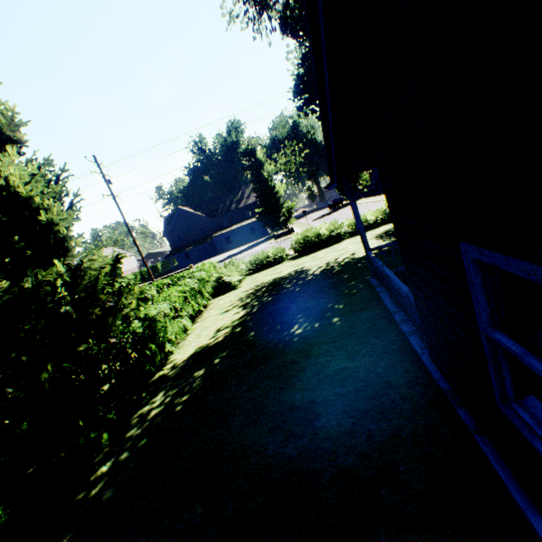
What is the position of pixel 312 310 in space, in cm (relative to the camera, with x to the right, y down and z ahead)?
(140, 131, 903)

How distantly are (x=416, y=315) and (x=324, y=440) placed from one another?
2726 mm

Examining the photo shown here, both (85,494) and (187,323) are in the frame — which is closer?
(85,494)

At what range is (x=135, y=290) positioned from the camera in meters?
9.96

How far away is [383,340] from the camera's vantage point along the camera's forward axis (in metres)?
5.96

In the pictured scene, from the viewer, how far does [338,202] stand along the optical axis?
5356cm

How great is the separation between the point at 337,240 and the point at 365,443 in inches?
653

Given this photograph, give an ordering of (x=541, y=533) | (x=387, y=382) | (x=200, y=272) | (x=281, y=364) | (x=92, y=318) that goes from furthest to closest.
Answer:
1. (x=200, y=272)
2. (x=92, y=318)
3. (x=281, y=364)
4. (x=387, y=382)
5. (x=541, y=533)

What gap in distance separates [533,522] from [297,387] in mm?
3621

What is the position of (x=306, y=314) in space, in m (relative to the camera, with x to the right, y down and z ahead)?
(1.18, 1.43, 8.88)

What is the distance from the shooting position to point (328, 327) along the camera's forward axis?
24.6 feet

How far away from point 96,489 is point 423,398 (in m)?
5.86

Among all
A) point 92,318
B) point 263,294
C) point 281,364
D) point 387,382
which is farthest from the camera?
point 263,294

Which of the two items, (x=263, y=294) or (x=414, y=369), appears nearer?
(x=414, y=369)

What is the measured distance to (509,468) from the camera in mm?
2738

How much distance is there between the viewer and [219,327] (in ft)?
35.7

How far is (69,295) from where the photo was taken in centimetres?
795

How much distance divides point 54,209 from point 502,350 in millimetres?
11172

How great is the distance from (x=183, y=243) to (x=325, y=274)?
4858 cm

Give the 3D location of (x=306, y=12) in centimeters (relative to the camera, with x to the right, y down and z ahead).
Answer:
(27, -191, 200)

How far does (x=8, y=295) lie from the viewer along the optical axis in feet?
19.2

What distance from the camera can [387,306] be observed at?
703cm

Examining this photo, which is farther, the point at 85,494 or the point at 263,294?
the point at 263,294
